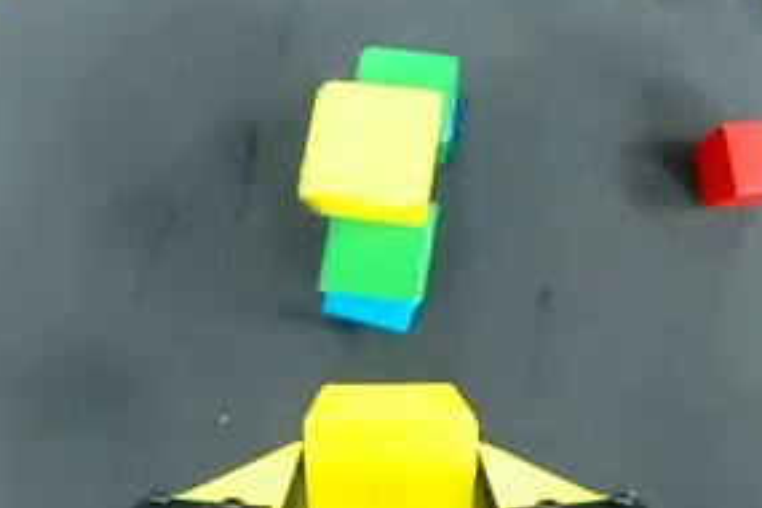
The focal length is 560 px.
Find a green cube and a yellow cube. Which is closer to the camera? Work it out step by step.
Green cube: pixel (372, 260), depth ≈ 16.5 cm
Yellow cube: pixel (372, 145), depth ≈ 14.0 cm
Compare the depths: 14.0 < 16.5
Closer to the camera: yellow cube
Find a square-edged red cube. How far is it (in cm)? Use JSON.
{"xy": [741, 159], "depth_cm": 18.9}
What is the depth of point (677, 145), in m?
0.221
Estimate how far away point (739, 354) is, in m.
0.207
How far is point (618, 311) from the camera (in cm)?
21.4
